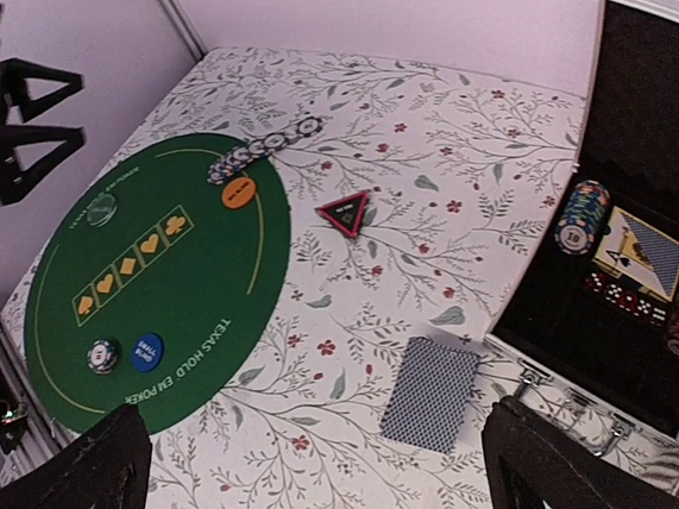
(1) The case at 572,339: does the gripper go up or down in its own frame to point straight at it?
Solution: Down
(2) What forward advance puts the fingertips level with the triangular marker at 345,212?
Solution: 35.0 cm
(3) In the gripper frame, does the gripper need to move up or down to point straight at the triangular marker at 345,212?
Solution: Down
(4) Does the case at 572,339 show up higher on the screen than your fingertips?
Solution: Yes
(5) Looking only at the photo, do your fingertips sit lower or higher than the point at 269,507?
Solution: Higher
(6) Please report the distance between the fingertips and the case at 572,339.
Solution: 30.5 cm
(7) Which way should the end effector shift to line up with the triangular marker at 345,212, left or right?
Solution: Right
